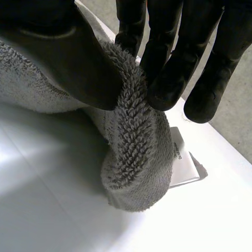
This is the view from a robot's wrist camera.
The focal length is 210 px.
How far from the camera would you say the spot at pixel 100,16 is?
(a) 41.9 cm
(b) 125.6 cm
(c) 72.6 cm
c
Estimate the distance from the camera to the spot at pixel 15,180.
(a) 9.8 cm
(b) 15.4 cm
b
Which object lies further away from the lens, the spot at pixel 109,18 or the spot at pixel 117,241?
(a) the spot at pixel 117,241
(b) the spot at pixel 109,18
b
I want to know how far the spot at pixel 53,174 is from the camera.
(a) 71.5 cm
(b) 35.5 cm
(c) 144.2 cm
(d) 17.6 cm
d
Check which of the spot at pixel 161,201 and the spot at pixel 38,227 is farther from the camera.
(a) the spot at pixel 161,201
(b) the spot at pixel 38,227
a
